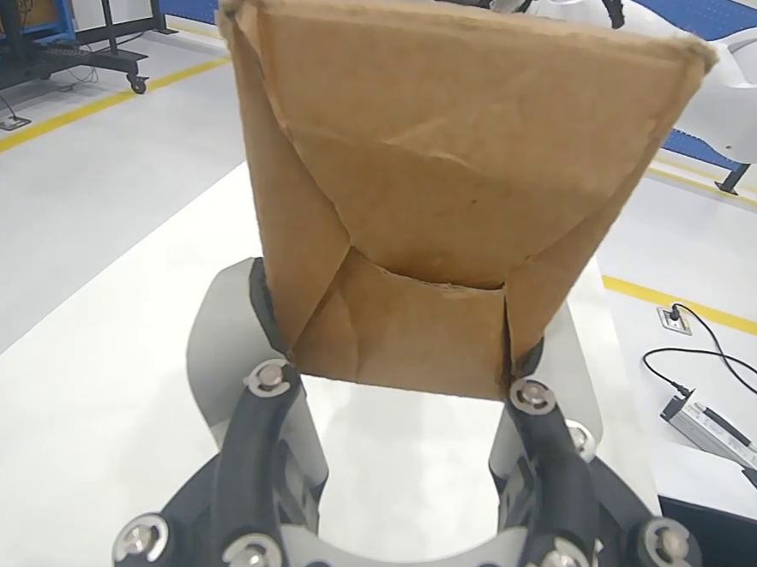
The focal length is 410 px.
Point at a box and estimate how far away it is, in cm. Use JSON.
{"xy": [444, 164], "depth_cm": 7.4}
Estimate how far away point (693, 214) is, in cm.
238.6
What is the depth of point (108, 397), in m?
0.325
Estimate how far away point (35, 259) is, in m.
1.172
